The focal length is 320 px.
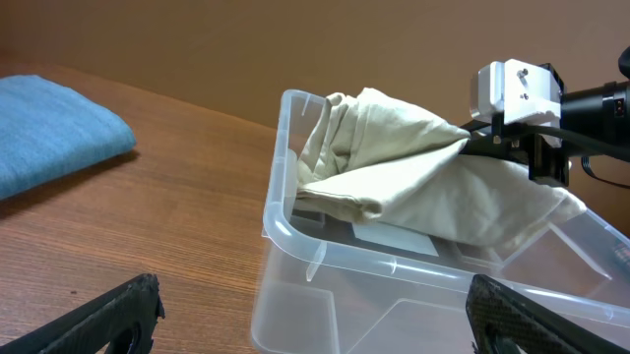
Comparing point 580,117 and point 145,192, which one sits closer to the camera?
point 580,117

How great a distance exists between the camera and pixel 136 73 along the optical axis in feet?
1.801

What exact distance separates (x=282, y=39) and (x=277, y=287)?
442 mm

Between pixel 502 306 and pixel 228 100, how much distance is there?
56.9 cm

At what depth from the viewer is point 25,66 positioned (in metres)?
0.497

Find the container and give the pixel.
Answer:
[315,315]

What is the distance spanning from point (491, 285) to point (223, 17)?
54.7cm

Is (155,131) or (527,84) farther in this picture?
(155,131)

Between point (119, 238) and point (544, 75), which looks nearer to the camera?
point (544, 75)

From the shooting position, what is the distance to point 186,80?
0.558 meters

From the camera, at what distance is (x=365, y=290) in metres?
0.196

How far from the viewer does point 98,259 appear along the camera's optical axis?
26.8 centimetres

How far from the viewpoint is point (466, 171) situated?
1.176ft

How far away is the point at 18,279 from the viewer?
0.766 ft

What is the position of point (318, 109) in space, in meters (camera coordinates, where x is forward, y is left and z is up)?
(0.402, -0.003, 0.086)

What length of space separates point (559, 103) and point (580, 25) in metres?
0.418

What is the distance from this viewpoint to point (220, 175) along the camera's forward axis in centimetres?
42.7

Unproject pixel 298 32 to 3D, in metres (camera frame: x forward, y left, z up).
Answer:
(0.524, 0.028, 0.239)
